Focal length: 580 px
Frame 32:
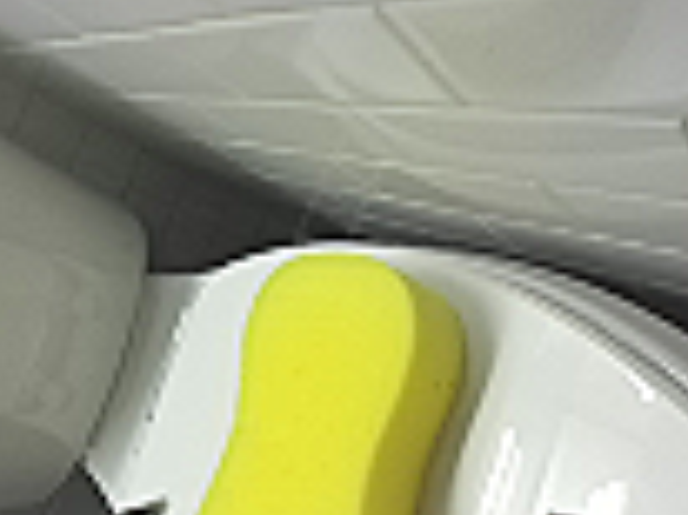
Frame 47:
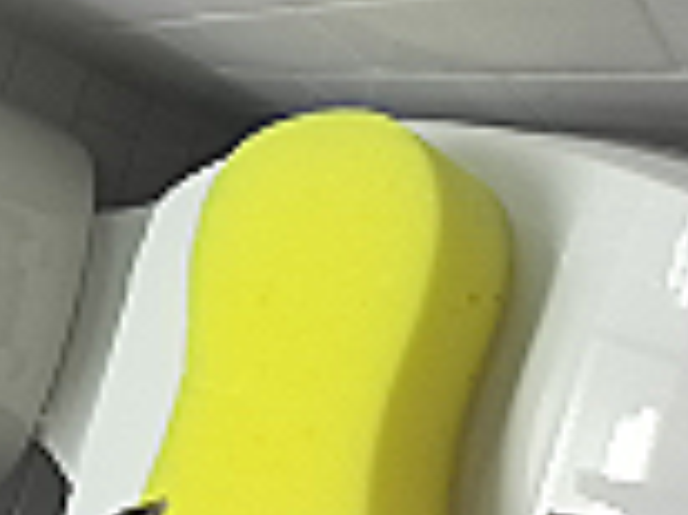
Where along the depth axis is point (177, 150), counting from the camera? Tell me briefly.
Maybe 69.0 centimeters.
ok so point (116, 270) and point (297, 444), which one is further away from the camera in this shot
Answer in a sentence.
Point (116, 270) is the more distant one.
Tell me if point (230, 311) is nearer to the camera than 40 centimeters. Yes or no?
yes
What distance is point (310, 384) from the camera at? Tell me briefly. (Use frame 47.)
Roughly 20.0 centimeters from the viewpoint.
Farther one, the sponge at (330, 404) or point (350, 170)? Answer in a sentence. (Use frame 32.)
Point (350, 170) is more distant.
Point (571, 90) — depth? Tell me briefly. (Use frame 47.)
Maybe 31.5 centimeters.
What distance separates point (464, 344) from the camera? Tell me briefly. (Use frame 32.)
About 34.3 centimeters from the camera.
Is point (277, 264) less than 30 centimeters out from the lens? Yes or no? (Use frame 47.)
yes
